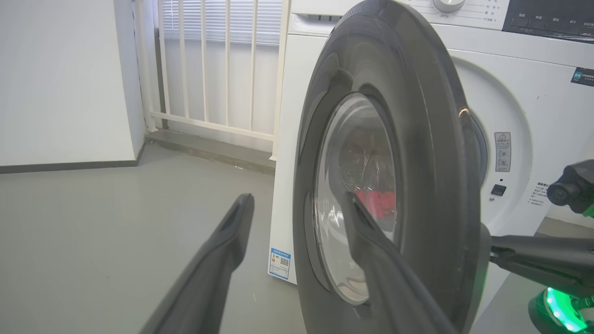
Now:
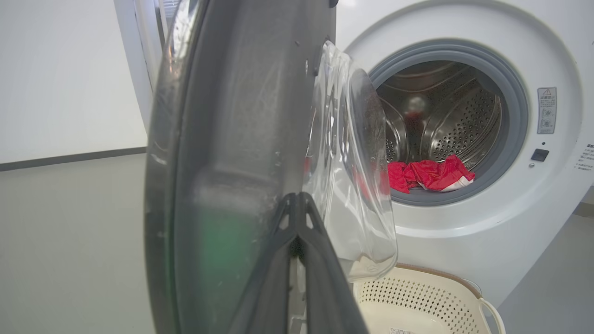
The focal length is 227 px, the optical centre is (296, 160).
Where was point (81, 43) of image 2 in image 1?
[78, 55]
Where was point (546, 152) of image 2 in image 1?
[504, 187]
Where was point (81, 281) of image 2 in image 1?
[52, 296]
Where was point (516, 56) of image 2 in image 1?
[476, 104]
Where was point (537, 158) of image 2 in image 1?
[496, 193]
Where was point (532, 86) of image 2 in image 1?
[489, 131]
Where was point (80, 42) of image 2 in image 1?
[76, 54]
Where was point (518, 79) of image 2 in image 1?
[478, 124]
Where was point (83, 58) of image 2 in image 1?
[77, 69]
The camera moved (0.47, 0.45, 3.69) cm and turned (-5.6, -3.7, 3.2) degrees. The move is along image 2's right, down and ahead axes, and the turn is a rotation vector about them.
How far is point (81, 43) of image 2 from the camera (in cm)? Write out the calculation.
Same point in image 1: (78, 55)
Lens distortion: too large to triangulate
Estimated depth ≈ 109.9 cm
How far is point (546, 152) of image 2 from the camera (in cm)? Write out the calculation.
Same point in image 1: (504, 187)
Lens distortion: too large to triangulate
Estimated depth ≈ 37.7 cm
